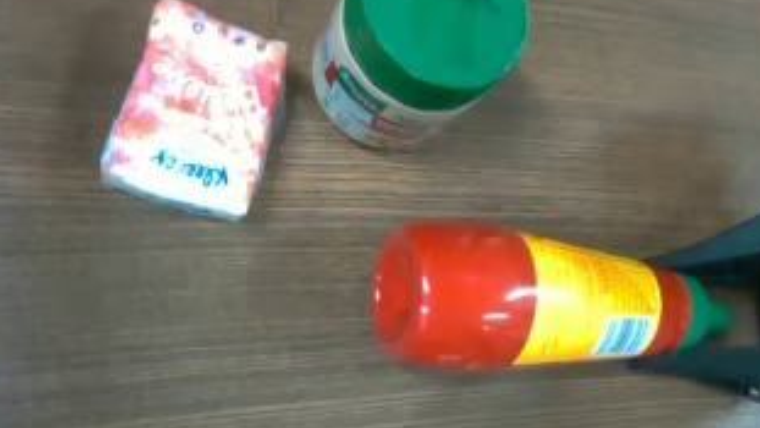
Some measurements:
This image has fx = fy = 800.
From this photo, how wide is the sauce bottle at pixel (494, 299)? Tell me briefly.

It measures about 5.0cm.

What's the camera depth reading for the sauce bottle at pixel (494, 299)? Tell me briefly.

It's about 30.6cm away.

